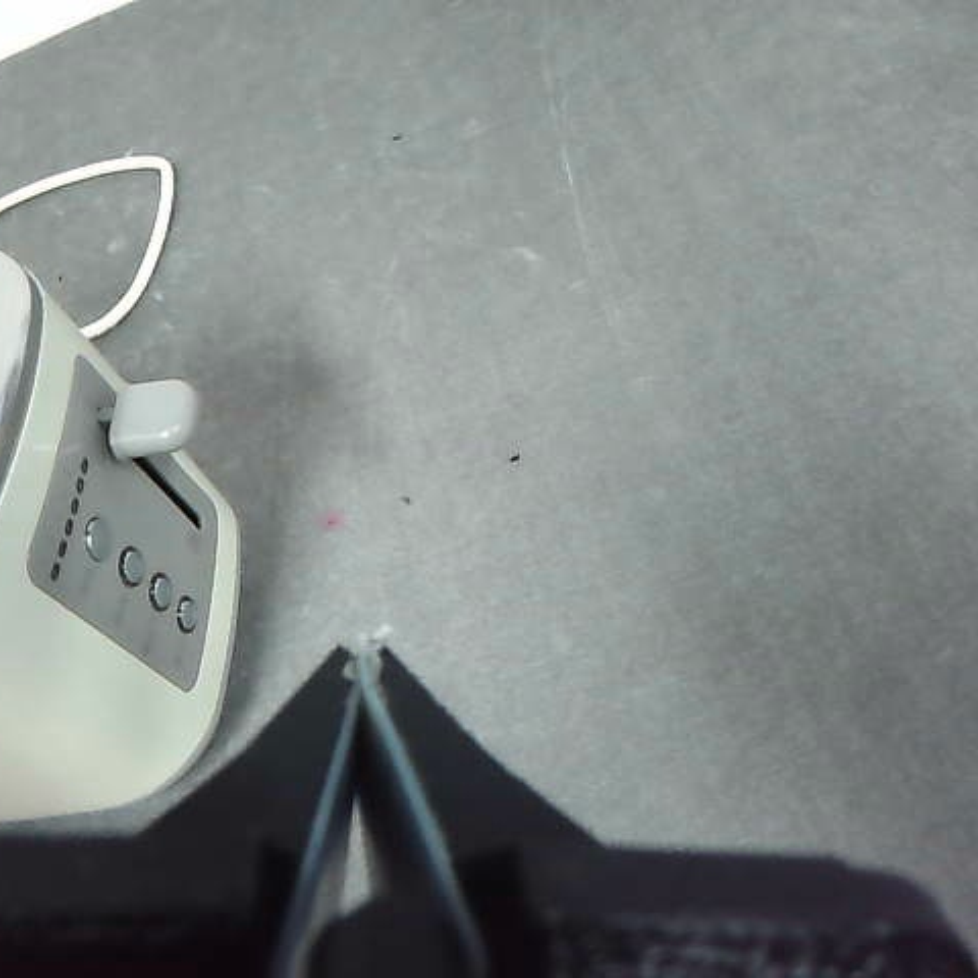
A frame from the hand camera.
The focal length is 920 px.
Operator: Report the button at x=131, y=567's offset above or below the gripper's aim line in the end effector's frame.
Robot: Down 6.6cm.
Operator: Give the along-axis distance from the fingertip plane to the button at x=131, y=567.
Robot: 16.5cm.
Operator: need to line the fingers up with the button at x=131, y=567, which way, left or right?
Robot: Left.
